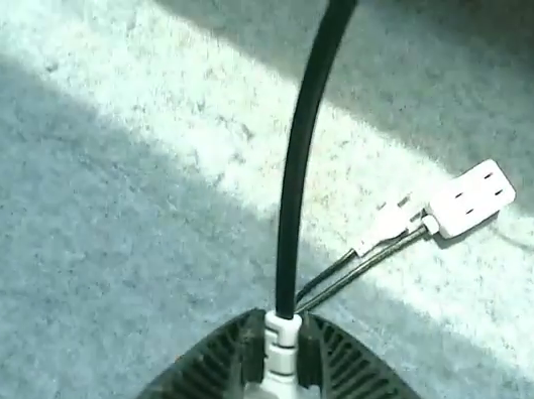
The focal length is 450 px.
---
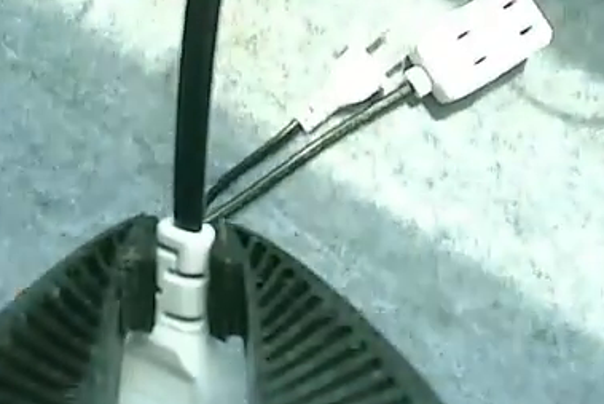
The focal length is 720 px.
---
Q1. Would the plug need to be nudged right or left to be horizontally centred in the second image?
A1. Left

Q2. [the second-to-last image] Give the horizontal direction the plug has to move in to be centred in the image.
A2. Left

